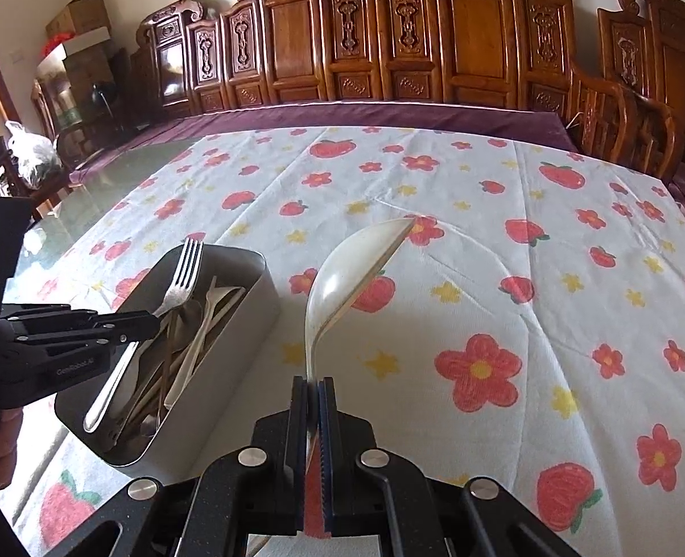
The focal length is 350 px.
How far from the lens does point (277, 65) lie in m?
1.235

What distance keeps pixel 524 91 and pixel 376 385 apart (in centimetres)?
116.2

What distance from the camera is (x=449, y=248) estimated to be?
0.350m

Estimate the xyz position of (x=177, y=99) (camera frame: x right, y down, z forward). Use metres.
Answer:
(-0.813, -0.933, 1.482)

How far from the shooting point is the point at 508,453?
19.6 cm

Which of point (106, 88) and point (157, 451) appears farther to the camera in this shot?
point (106, 88)

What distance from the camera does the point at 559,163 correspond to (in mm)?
478

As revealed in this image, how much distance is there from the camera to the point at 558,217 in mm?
372

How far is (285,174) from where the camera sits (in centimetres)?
52.0

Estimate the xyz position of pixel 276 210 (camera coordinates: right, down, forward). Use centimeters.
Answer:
(-8.4, -9.0, 44.6)

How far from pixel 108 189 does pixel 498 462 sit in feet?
2.810

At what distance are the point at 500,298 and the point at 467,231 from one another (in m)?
0.101

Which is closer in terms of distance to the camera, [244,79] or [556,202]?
[556,202]

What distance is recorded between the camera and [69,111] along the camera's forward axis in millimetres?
1326

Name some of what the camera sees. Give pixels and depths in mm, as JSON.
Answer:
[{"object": "tray", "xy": [223, 374], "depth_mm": 238}, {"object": "white plastic ladle", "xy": [354, 272], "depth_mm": 129}, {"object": "purple cushioned bench", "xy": [371, 115], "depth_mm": 1022}, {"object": "fork", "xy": [182, 273], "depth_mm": 267}]

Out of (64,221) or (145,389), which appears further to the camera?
(64,221)

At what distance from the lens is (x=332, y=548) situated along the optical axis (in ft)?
0.544

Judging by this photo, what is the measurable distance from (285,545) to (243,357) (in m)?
0.147
